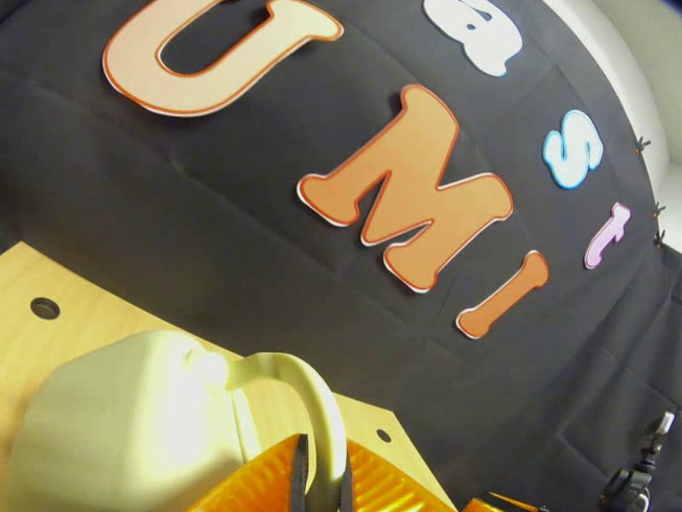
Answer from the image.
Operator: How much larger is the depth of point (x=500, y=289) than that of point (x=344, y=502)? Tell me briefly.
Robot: Looks like 734 mm.
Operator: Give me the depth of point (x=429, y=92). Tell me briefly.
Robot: 521 mm.
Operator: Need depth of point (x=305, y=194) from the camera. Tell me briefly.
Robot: Looks like 577 mm.
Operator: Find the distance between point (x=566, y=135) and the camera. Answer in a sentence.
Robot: I'd estimate 621 mm.
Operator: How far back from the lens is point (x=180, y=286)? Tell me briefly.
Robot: 619 mm, roughly.
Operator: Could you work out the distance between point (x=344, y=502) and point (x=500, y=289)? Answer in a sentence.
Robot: I get 847 mm.
